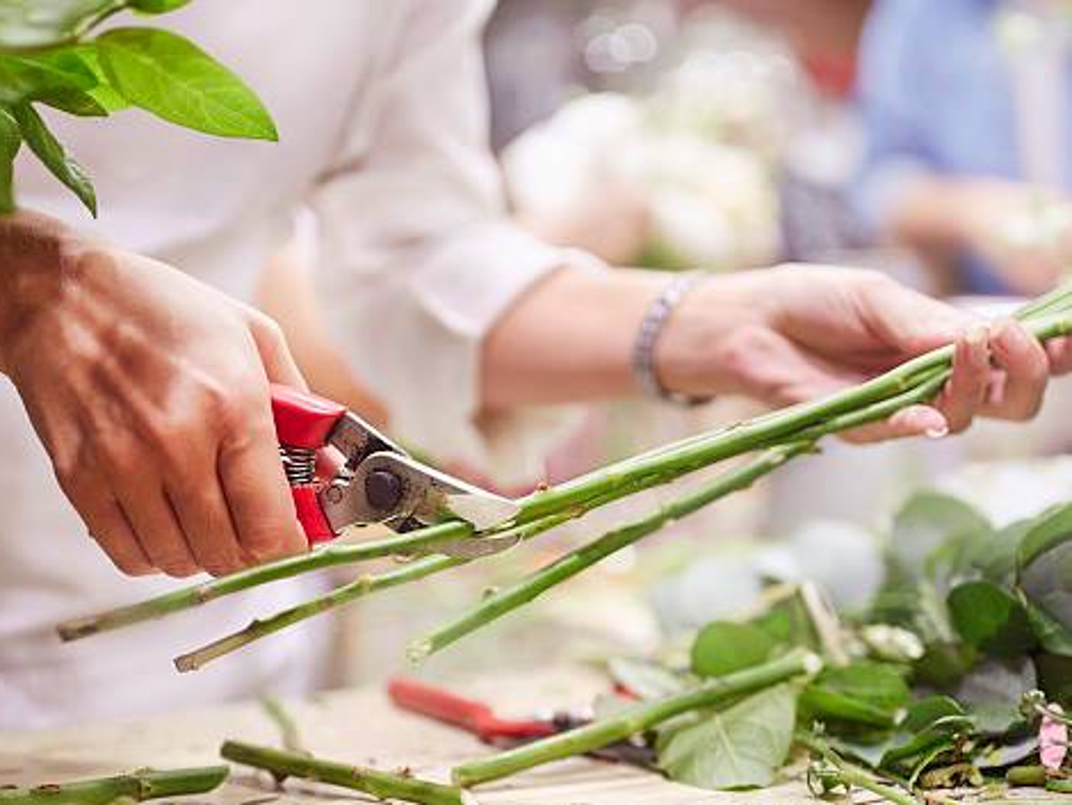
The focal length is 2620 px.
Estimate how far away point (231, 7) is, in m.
1.418
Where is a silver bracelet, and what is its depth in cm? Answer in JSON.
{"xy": [655, 334], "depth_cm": 143.2}
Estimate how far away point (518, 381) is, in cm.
154.9
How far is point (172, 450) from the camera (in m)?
0.995
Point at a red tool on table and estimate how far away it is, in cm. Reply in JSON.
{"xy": [489, 719], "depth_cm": 132.0}
